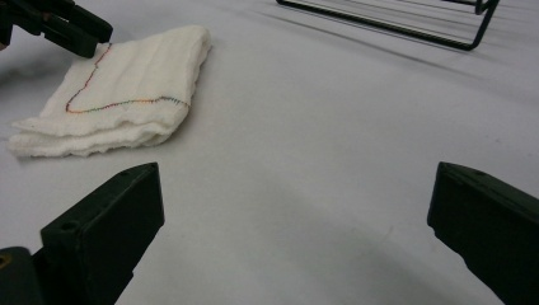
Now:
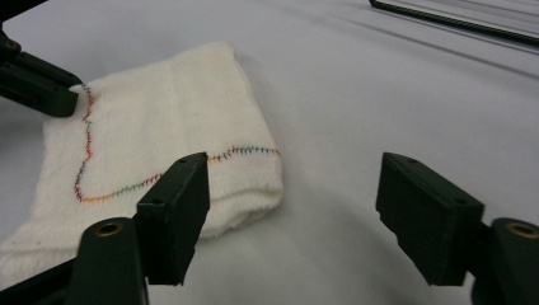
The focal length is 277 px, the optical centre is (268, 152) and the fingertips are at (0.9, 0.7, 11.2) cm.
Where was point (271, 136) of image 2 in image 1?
[186, 93]
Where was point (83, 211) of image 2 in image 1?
[65, 117]
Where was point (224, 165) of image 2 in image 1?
[152, 105]
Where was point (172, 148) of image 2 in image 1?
[128, 89]
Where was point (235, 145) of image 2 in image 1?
[163, 95]
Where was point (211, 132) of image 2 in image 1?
[155, 84]
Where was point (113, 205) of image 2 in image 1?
[83, 117]
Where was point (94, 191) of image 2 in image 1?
[76, 107]
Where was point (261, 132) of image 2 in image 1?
[180, 89]
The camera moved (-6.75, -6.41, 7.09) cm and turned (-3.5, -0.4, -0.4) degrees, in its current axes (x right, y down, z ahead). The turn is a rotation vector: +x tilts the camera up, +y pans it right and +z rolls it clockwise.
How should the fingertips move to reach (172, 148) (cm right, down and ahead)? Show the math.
Match in image 1: (128, 89)
Lens distortion: small
Corrected for the turn = (128, 89) rotated by (3.5, 0.4, 0.4) degrees = (129, 70)
Parallax in y = 70 - 148 = -78 px
Pixels from centre = 70 - 152 = -82 px
Depth = (focal length · move down - pixels from centre · move ahead) / parallax = (277 · (-6.41) - (-82) · 7.09) / (-78) = (-1775.57 - (-581.38)) / (-78) = -1194.19 / (-78) = 15.3 cm
Right of the camera = (x - centre x) · depth / focal length = (172 - 268) · 15.3 / 277 = -5.3 cm
Down from the camera = (y - centre y) · depth / focal length = (148 - 152) · 15.3 / 277 = -0.2 cm
Offset = (right, down, depth) - fingertips = (-5.3, -0.2, 15.3) - (0.9, 0.7, 11.2) = (-6.2, -0.9, 4.1) cm
If I closed now, would that point be between the fingertips? no
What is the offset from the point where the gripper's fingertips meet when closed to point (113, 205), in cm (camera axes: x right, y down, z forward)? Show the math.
Match in image 1: (83, 117)
Lens distortion: small
Corrected for the turn = (83, 117) rotated by (3.5, 0.4, 0.4) degrees = (84, 99)
Parallax in y = 99 - 205 = -106 px
Pixels from centre = 99 - 152 = -53 px
Depth = (focal length · move down - pixels from centre · move ahead) / parallax = (277 · (-6.41) - (-53) · 7.09) / (-106) = (-1775.57 - (-375.77)) / (-106) = -1399.8 / (-106) = 13.2 cm
Right of the camera = (x - centre x) · depth / focal length = (113 - 268) · 13.2 / 277 = -7.4 cm
Down from the camera = (y - centre y) · depth / focal length = (205 - 152) · 13.2 / 277 = 2.5 cm
Offset = (right, down, depth) - fingertips = (-7.4, 2.5, 13.2) - (0.9, 0.7, 11.2) = (-8.3, 1.8, 2.0) cm
If I closed now, would that point be between the fingertips? no
